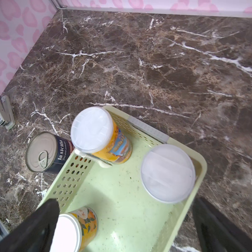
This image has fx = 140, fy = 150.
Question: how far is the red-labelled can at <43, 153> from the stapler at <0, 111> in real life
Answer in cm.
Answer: 33.1

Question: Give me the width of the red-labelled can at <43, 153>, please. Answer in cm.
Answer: 8.4

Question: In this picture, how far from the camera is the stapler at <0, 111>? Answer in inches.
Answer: 18.3

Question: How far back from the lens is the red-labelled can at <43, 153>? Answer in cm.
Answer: 27.0

